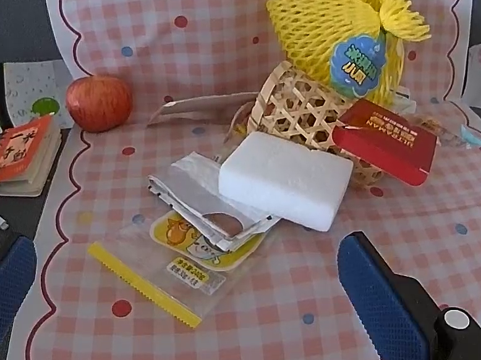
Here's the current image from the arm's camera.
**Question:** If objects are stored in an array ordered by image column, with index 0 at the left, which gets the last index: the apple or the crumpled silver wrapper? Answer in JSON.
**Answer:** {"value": "the crumpled silver wrapper"}

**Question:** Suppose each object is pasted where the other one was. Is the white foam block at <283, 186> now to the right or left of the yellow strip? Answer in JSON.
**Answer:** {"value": "left"}

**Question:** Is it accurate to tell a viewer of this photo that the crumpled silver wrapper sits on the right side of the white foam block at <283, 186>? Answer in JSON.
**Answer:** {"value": "no"}

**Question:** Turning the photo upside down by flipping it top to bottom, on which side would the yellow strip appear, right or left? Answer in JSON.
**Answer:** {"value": "left"}

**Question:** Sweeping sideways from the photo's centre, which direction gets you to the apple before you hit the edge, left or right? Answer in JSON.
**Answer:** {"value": "left"}

